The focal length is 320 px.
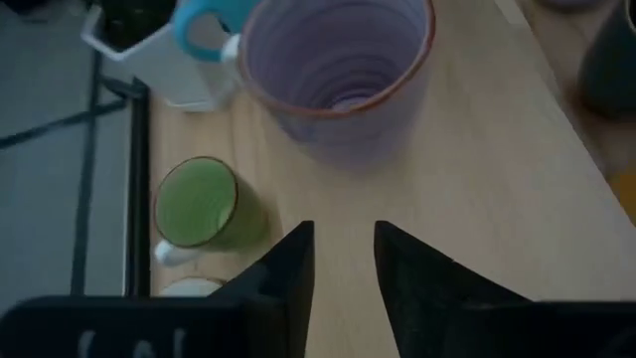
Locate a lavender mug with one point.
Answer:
[338,69]

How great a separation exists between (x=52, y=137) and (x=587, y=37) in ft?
7.471

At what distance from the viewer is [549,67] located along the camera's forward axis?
0.362 m

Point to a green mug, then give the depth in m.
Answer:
[204, 203], 0.294 m

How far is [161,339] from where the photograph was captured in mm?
35

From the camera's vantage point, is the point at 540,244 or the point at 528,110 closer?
the point at 540,244

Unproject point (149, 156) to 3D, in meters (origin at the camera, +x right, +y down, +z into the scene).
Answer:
(-0.239, -0.035, 0.449)

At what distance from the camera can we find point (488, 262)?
0.177 m

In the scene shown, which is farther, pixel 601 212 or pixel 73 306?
pixel 601 212

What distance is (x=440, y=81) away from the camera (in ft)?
0.732

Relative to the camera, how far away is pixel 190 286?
253 millimetres

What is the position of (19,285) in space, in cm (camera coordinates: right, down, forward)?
(-139.1, 48.1, 147.3)

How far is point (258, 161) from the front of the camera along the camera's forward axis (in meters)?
0.406

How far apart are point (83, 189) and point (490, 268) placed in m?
1.891

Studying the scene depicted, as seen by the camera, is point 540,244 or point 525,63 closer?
point 540,244

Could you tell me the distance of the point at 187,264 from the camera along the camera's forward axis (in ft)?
1.261

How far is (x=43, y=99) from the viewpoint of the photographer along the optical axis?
190.7cm

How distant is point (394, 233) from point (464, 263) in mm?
109

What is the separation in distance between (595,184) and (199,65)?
38.2 cm
